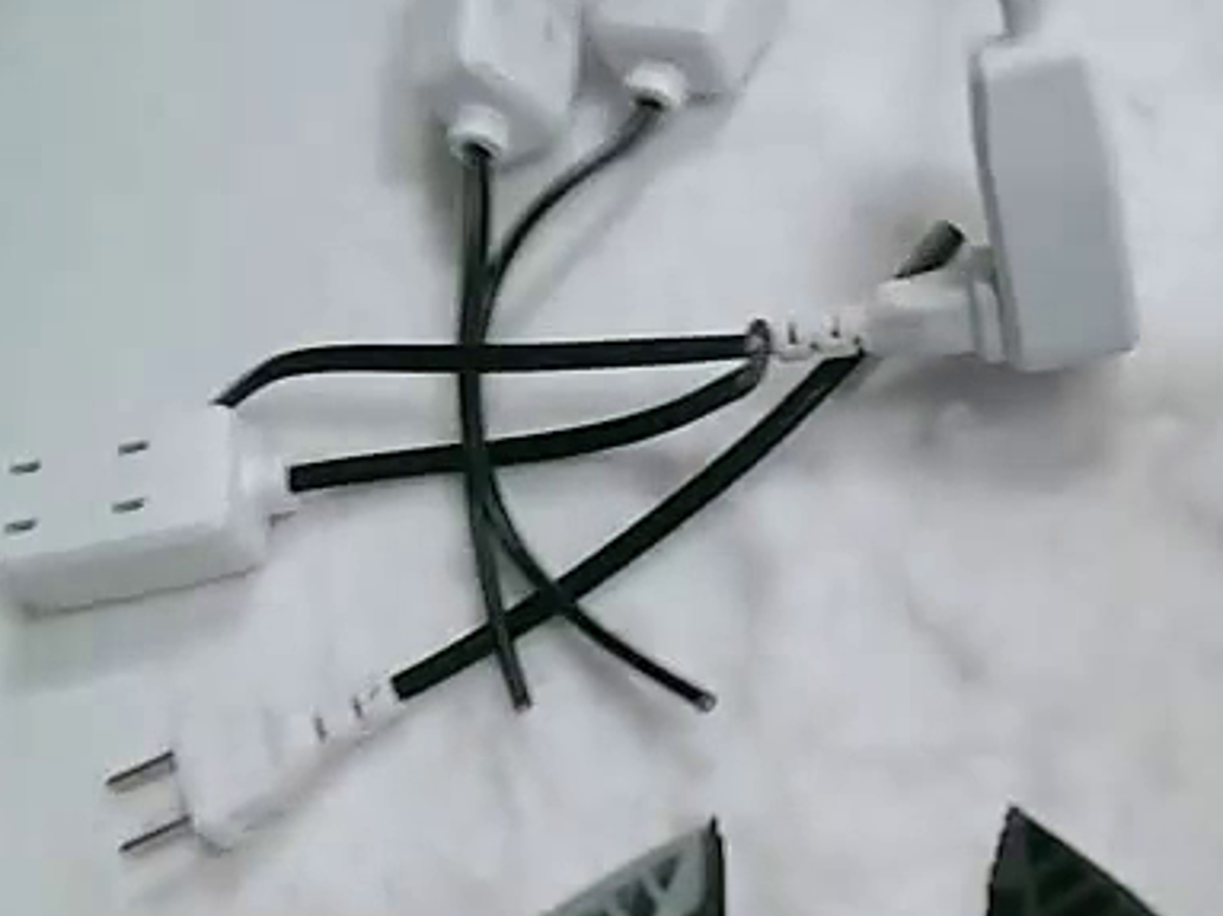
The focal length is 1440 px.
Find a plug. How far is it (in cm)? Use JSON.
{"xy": [164, 505], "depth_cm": 26.0}
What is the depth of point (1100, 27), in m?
0.266
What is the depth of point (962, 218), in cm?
26.0
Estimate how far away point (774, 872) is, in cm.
22.7
